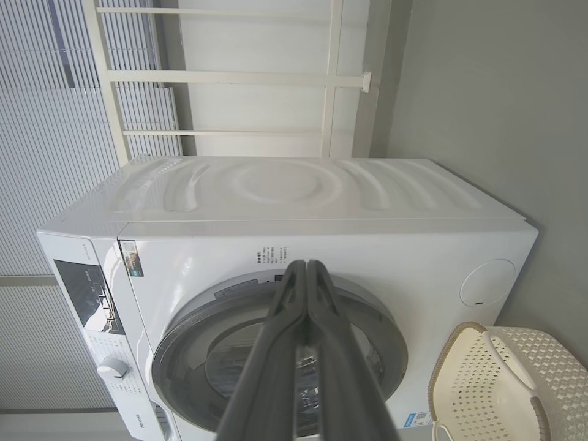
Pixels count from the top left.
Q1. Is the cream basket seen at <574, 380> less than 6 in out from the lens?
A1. no

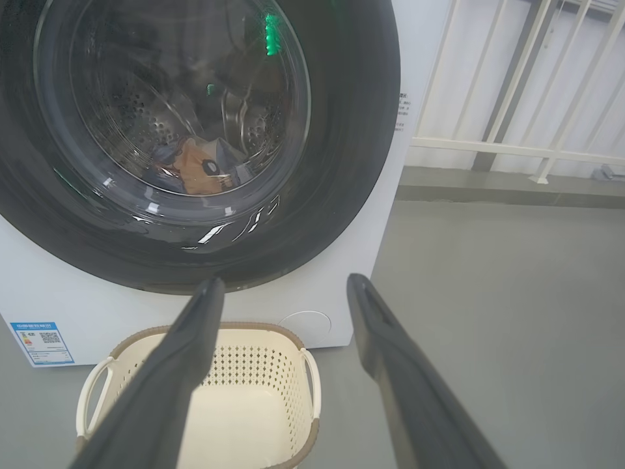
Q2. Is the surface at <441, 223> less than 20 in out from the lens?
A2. no

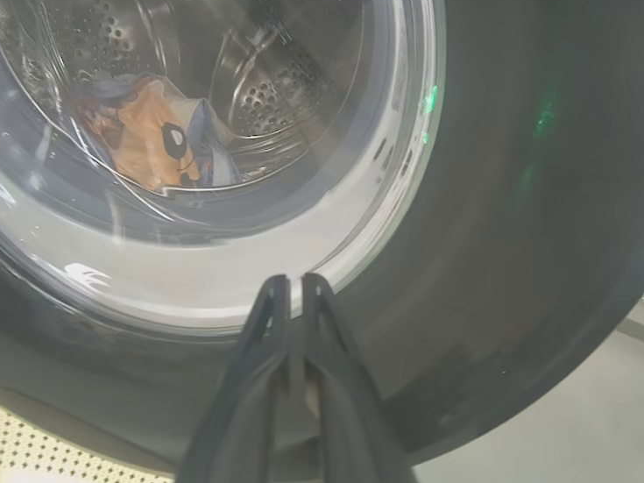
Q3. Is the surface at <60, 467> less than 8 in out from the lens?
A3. no

